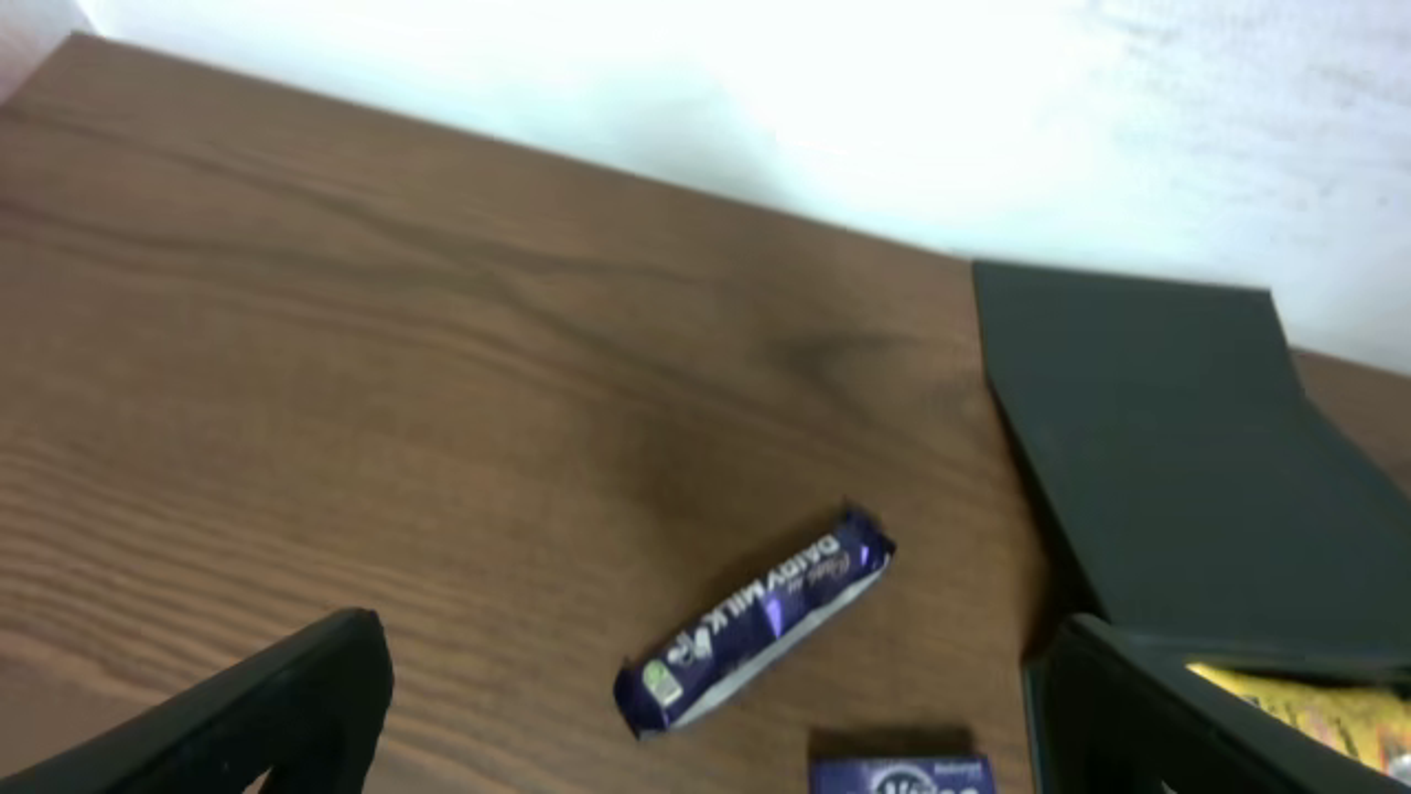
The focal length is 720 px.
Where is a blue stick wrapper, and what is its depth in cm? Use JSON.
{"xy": [669, 687], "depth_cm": 30.4}
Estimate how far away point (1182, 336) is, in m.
0.441
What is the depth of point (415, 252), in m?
0.421
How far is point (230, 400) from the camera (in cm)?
37.1
